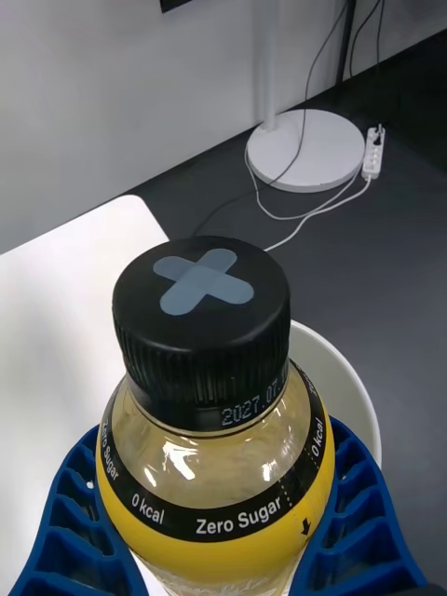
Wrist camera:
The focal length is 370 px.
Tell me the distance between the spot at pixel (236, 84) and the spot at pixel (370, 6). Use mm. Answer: 792 mm
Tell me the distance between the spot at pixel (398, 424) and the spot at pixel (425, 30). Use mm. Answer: 2311 mm
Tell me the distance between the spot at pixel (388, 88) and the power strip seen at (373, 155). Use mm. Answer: 659 mm
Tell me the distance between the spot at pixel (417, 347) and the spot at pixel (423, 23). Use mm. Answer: 1998 mm
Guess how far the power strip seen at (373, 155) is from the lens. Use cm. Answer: 172.4 cm
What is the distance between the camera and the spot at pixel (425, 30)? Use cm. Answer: 213.5 cm
